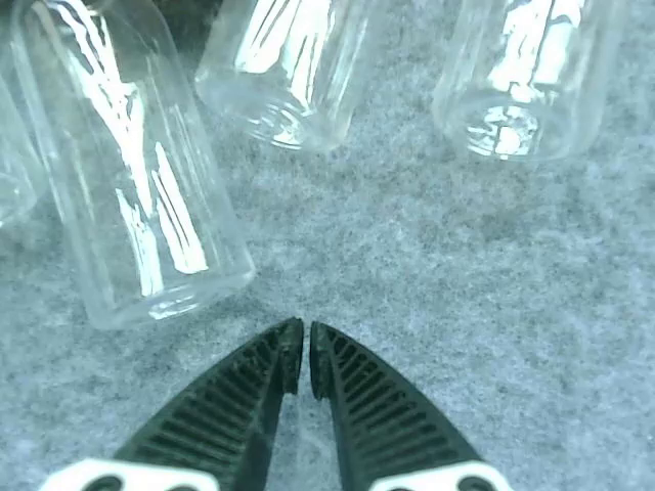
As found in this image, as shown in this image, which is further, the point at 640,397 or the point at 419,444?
the point at 640,397

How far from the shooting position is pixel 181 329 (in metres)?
0.138

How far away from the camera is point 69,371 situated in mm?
137

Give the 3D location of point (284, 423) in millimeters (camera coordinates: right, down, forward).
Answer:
(-16, 51, 132)

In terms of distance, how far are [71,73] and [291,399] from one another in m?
0.126

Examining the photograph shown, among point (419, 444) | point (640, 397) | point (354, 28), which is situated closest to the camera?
point (419, 444)

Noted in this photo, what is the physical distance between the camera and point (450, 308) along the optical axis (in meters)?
0.136

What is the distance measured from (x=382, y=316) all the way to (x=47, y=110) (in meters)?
0.126

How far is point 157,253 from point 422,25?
4.35 inches

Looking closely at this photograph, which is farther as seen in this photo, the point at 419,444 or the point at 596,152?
the point at 596,152

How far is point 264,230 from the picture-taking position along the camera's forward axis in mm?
141

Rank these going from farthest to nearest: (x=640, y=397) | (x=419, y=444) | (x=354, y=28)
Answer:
(x=354, y=28) > (x=640, y=397) > (x=419, y=444)

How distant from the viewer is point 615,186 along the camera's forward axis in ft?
0.454

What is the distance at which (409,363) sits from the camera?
5.26 inches

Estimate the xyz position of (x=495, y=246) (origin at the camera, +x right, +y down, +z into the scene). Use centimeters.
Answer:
(4.7, 0.0, 13.8)

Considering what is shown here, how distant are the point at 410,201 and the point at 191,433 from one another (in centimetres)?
8.8

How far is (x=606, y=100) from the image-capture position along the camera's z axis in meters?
0.142

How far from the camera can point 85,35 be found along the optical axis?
0.152m

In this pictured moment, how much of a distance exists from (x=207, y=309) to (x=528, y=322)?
9.4 cm

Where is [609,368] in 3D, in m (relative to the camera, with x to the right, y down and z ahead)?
(0.077, 0.035, 0.131)

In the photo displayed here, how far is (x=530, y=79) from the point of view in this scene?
5.69 inches

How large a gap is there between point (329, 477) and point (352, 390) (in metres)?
0.045
